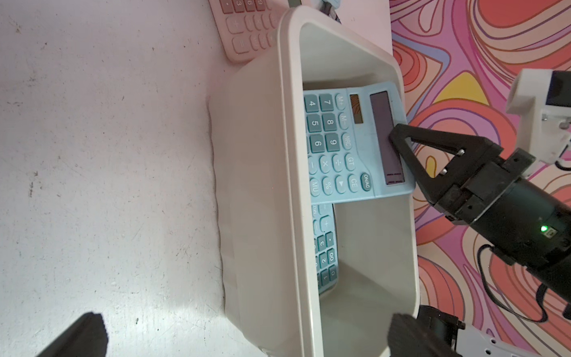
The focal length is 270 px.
Please report the distance between the lens and the calculator at (338, 149). -> roughly 12.0 inches
In the actual world, the calculator at (338, 149) is how far from the spot at (201, 28)? -> roughly 7.8 inches
With the spot at (142, 161) as zero, what's the depth of the spot at (344, 199)? -> roughly 2.3 inches
is the spot at (96, 22) closer than 20 inches to the camera -> yes
distance camera the spot at (209, 49) -> roughly 11.9 inches
Distance from camera: which is greater, the spot at (201, 28) or the spot at (13, 126)? -> the spot at (201, 28)
How far off is the spot at (15, 300) from whoever took this picture? -> roughly 6.8 inches
